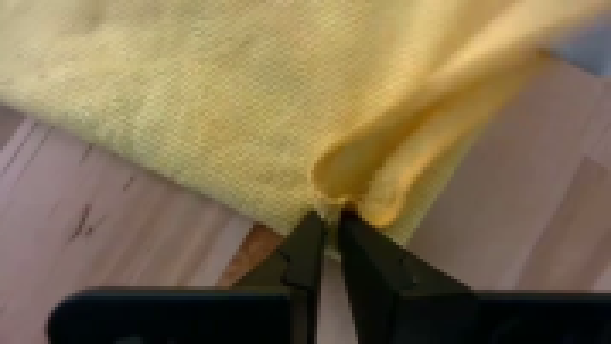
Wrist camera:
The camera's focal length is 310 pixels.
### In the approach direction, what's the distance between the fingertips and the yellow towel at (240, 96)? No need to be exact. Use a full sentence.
In the pointing direction, the distance still to close between the jaws and the yellow towel at (240, 96) is 0.01 m.

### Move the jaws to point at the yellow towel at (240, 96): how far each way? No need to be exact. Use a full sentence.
For a straight-on approach to the yellow towel at (240, 96), shift the end effector 0.03 m left and 0.04 m up.

